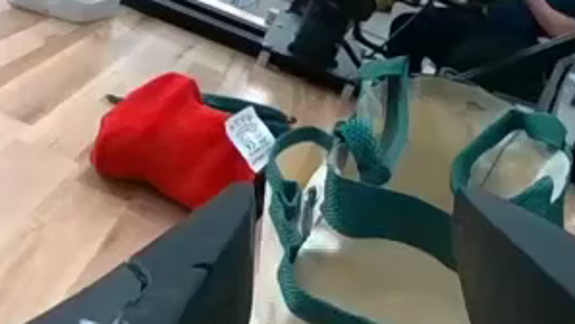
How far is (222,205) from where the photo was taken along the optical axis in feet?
0.314

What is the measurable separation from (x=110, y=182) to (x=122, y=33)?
11.47 inches

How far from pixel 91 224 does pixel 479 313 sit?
319 mm

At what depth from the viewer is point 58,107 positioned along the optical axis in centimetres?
48.2

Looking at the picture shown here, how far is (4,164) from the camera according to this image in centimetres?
39.6

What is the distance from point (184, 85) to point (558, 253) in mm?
380

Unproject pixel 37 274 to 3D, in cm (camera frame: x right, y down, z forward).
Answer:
(-12.8, 5.8, 32.8)

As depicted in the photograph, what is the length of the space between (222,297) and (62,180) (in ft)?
1.159

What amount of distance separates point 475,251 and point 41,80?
18.83 inches

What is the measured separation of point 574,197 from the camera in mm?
739

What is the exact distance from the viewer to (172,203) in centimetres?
42.5

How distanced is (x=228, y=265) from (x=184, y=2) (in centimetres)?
75.2

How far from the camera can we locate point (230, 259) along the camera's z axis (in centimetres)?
8.4

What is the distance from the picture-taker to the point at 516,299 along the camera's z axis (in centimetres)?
8.2

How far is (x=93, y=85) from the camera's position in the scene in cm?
53.6

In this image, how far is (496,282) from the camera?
0.088 meters

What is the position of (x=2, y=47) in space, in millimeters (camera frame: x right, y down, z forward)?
(-244, -99, 534)

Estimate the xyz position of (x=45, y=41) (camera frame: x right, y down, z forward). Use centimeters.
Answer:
(-22.5, -11.2, 57.7)
